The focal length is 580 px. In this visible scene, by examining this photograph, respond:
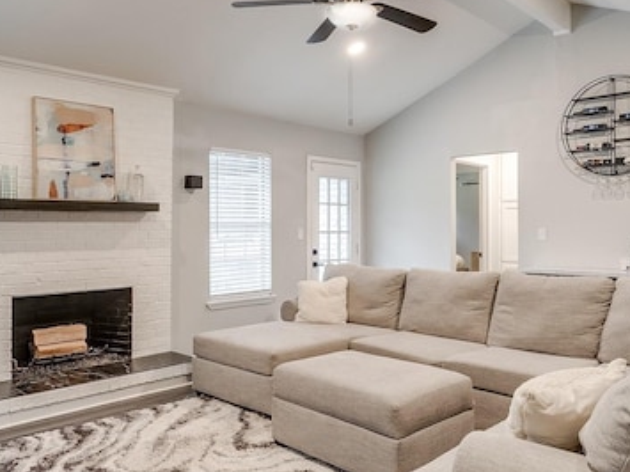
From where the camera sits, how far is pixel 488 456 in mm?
1629

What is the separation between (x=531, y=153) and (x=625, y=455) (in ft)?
15.6

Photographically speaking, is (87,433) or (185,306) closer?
(87,433)

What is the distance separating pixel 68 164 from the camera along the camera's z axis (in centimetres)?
455

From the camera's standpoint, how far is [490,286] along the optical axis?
13.1ft

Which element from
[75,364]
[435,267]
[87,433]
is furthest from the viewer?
[435,267]

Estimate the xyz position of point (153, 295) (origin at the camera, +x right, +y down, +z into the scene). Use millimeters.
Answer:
(-1406, 521, 5076)

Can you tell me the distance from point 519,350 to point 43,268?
137 inches

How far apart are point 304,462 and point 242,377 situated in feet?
3.35

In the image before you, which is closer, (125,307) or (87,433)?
(87,433)

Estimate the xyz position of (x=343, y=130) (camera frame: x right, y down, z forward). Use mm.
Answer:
(349, -1273, 6989)

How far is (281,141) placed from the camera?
6335 millimetres

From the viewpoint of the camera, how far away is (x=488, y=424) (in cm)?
331

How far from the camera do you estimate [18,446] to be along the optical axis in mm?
3362

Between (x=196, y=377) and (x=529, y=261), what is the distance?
342 centimetres

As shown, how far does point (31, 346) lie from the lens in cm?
437

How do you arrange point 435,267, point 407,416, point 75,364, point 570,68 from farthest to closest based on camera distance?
1. point 435,267
2. point 570,68
3. point 75,364
4. point 407,416

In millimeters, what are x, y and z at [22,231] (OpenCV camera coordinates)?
(-2163, -31, 4331)

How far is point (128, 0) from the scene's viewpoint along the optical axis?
12.9ft

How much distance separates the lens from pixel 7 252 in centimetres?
425

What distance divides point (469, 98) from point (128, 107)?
3.49 m

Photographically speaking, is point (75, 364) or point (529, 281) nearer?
point (529, 281)

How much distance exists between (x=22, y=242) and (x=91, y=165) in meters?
0.79
